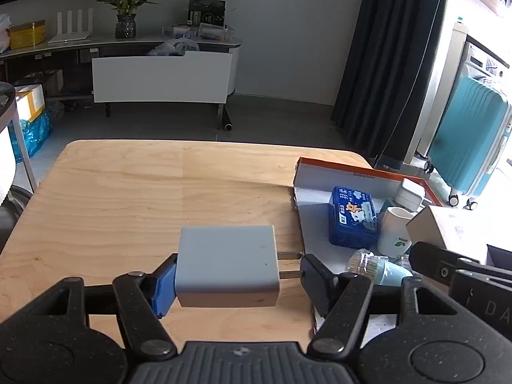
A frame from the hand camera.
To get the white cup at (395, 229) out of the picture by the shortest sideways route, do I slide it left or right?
right

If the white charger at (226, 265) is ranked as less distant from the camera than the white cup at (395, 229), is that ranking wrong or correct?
correct

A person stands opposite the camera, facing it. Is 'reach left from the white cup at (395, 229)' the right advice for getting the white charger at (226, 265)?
no

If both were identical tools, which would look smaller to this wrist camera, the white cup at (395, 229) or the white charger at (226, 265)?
the white cup

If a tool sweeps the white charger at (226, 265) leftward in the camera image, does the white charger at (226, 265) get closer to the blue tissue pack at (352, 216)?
no

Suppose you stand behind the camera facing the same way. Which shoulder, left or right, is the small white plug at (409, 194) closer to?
right

